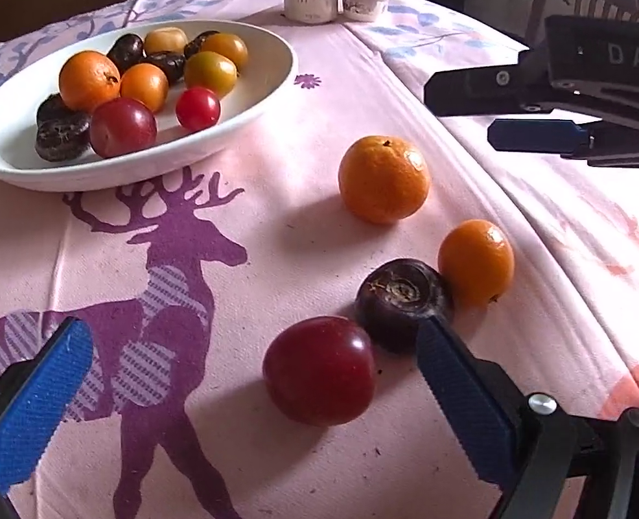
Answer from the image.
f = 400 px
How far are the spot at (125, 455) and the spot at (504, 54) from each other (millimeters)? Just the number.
447

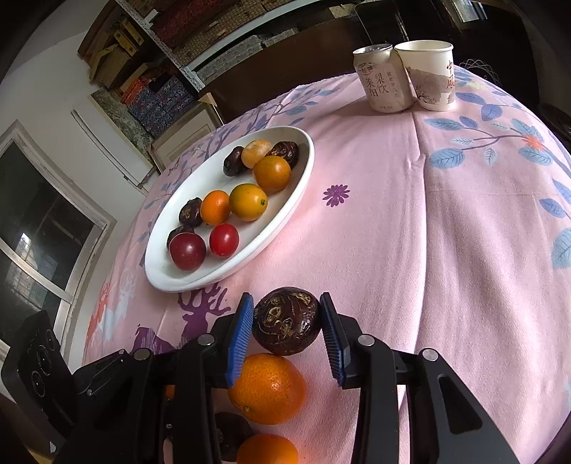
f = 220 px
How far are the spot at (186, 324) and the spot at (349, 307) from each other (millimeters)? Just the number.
162

